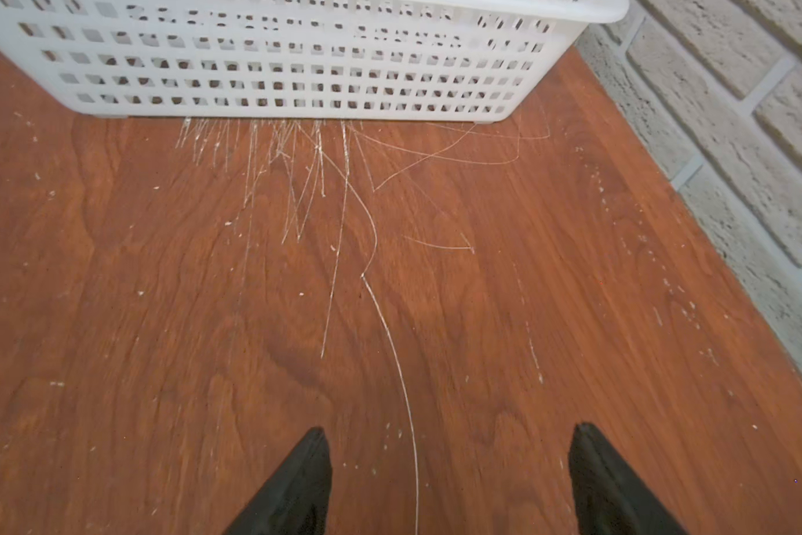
Robot, how far forward along the tool axis is the basket located at <281, 1> from your fingertips? A rough figure will do.
Close to 135 mm.
Is moving up or moving down in the wrist cam view what aims the gripper at the basket located at <281, 1>?
That's a move up.
Must the end effector translate rightward to align with the basket located at <281, 1>? Yes or no?
No.
